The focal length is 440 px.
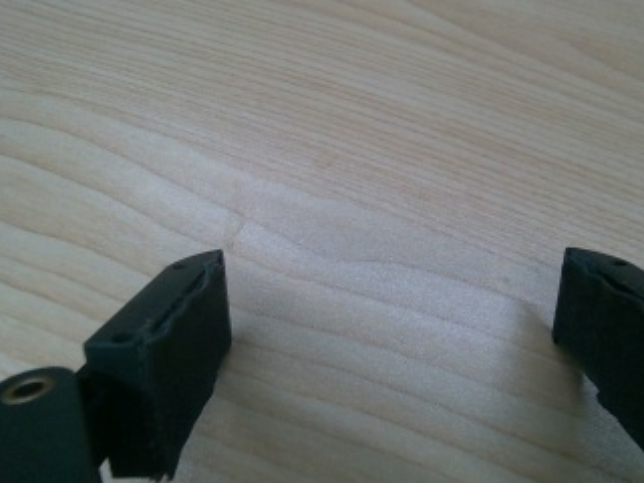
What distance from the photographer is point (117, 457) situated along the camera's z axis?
0.211 ft

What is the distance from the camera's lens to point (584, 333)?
7.6cm

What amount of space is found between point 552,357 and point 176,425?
82 mm

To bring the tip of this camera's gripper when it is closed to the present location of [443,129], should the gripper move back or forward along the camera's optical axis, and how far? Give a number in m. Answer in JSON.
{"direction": "forward", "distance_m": 0.022}

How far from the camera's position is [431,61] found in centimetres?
15.0

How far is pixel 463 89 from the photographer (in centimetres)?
14.2

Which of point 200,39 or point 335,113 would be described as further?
point 200,39

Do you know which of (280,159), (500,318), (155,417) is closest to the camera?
(155,417)

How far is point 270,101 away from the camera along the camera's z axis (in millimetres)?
144

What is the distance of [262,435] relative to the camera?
95 mm

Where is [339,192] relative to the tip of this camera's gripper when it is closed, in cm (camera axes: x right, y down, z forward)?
(-1.2, -2.0, 1.3)

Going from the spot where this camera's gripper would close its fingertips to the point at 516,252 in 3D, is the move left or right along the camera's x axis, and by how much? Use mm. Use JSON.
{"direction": "right", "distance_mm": 34}

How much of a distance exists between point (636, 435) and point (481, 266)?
5.2cm

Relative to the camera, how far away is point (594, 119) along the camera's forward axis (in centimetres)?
13.3

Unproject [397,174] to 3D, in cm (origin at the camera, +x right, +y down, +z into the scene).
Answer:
(2.2, -2.0, 12.7)

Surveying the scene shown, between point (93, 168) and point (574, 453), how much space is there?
0.476 ft

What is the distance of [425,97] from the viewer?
0.463ft

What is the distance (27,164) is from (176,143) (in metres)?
0.04

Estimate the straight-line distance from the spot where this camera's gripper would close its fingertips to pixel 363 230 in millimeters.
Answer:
13

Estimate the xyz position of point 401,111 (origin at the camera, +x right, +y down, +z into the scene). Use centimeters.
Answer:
(2.6, -4.2, 13.9)

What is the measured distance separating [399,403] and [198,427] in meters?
0.04

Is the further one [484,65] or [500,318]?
[484,65]

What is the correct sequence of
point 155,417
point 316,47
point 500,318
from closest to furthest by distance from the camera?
point 155,417
point 500,318
point 316,47

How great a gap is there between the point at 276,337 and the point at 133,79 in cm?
10.5

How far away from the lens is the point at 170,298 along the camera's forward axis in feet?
0.24

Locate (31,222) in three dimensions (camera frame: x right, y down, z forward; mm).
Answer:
(-80, -5, 126)

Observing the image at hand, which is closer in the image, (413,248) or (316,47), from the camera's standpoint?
(413,248)
